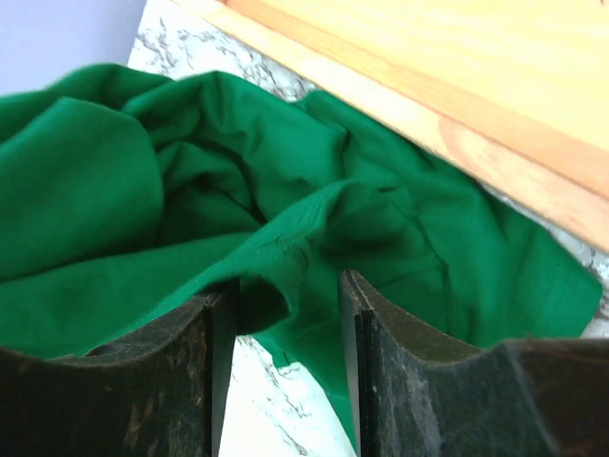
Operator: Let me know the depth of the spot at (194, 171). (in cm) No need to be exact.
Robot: 24 cm
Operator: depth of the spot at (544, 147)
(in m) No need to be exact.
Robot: 0.18 m
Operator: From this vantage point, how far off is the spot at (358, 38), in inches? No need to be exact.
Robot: 10 in
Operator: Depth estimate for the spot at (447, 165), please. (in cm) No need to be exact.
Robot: 19 cm
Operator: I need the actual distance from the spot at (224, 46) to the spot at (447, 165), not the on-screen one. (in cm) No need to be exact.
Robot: 25 cm
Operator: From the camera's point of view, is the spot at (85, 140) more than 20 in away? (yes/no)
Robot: no
